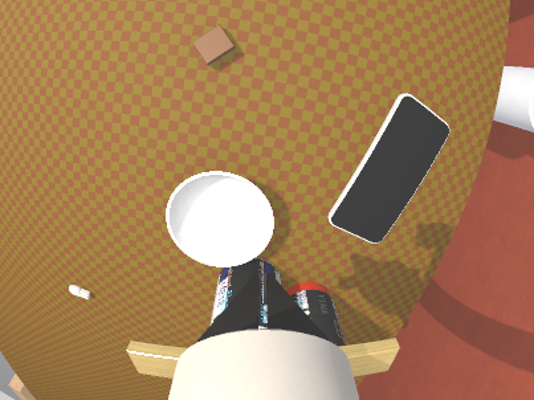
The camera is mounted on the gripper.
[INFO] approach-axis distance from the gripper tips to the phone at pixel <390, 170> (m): 0.15
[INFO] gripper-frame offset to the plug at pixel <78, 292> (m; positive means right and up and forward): (-0.26, -0.17, 0.14)
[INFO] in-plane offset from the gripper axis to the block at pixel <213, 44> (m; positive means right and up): (-0.04, 0.13)
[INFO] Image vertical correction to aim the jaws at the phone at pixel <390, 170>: up
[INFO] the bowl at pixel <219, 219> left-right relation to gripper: left
